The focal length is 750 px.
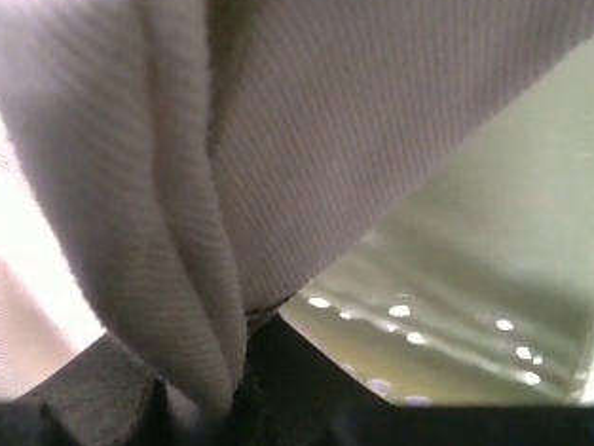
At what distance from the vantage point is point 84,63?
68 millimetres

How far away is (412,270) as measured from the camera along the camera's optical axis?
257mm

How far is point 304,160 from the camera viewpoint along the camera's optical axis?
0.101 metres

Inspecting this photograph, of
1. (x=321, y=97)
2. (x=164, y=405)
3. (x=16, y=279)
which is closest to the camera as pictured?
(x=164, y=405)

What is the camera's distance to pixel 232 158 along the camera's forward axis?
0.096 metres

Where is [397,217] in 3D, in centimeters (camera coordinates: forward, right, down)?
(25.4, 3.3, -0.2)

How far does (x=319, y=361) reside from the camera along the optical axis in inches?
3.67

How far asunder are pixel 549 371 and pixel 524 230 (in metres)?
0.054

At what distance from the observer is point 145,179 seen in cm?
7.5

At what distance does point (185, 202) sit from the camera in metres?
0.080

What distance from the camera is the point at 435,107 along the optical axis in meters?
0.104

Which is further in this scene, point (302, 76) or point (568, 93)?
point (568, 93)

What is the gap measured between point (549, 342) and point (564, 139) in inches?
2.79

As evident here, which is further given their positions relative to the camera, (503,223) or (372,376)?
(372,376)

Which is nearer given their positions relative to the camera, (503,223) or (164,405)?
(164,405)

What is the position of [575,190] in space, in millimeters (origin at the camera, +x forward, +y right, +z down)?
(228, 82, -10)

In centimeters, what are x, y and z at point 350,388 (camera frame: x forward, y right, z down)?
(8.4, 0.6, 1.8)

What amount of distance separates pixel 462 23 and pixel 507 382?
186mm

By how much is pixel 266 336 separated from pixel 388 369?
0.175 m

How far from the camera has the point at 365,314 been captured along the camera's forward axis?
26.8 centimetres

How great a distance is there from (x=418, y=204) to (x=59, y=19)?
0.636 ft

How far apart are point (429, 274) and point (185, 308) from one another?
0.590 ft

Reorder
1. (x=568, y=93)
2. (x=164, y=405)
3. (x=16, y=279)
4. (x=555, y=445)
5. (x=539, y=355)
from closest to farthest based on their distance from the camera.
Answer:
1. (x=555, y=445)
2. (x=164, y=405)
3. (x=16, y=279)
4. (x=568, y=93)
5. (x=539, y=355)
